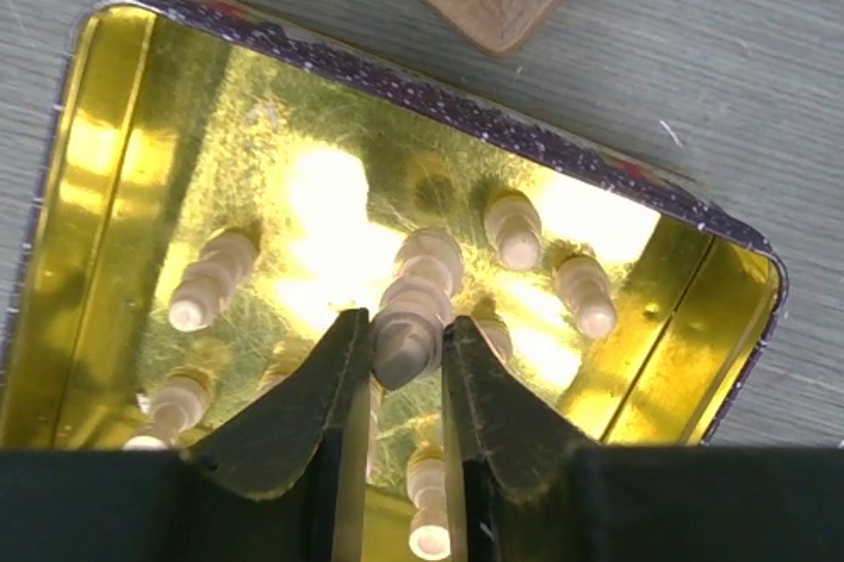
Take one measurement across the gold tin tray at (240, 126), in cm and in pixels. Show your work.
Actual span ~ 16.2 cm
Edges: (34, 219), (734, 219)
Span in the image = 734 - 34 = 700 px
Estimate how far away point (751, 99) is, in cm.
20.7
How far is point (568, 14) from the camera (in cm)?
20.1
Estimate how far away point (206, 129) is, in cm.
21.1
